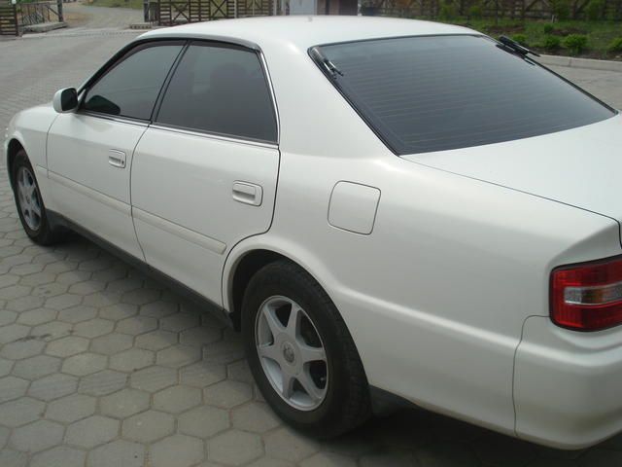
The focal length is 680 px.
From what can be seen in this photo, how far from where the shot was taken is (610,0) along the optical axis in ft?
64.7

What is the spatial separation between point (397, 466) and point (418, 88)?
1473mm

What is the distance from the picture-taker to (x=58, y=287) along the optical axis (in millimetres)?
4289

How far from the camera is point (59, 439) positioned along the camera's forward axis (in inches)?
110

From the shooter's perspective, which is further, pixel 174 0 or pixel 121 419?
pixel 174 0

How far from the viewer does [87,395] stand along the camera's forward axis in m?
3.10

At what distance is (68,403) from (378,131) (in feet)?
6.03

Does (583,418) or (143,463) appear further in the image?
(143,463)

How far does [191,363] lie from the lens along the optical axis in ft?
11.1

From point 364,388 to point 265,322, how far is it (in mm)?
579

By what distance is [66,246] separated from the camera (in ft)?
16.4

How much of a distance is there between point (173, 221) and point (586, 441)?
198cm

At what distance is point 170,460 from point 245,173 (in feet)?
3.79

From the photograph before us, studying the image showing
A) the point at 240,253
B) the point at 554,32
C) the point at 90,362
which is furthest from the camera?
the point at 554,32

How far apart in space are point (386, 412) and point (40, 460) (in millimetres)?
1372

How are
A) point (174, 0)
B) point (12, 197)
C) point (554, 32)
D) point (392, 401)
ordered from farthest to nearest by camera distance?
point (174, 0) → point (554, 32) → point (12, 197) → point (392, 401)

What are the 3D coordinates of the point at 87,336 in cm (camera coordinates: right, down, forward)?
(-119, 55, 366)

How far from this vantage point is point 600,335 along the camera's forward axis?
6.23 ft

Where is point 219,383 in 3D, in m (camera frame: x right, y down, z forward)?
(-0.43, 0.70, 3.21)

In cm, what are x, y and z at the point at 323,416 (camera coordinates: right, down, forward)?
(5, 70, 260)

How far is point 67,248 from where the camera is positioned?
4953mm

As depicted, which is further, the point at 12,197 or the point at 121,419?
the point at 12,197

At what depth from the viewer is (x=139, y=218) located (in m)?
3.44
